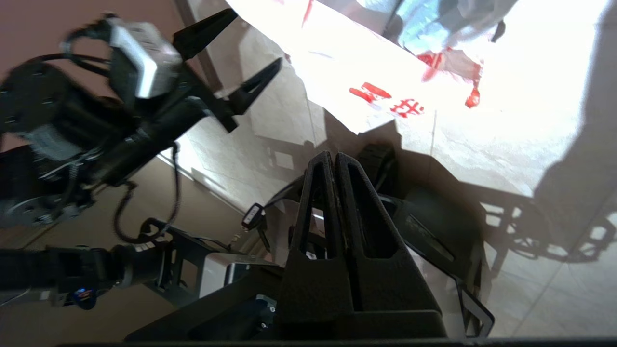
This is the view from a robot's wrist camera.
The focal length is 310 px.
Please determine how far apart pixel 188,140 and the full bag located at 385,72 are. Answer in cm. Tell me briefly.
Best guess: 111.4cm.
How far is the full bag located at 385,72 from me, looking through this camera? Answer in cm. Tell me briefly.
Looks like 29.3cm.
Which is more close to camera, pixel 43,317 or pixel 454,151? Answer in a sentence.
Pixel 454,151 is the nearer one.
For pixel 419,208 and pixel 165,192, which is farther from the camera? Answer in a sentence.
I think pixel 165,192.
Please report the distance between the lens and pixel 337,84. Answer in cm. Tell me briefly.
Around 31.5cm.
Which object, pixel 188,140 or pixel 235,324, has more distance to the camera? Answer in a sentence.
Pixel 188,140 is further.
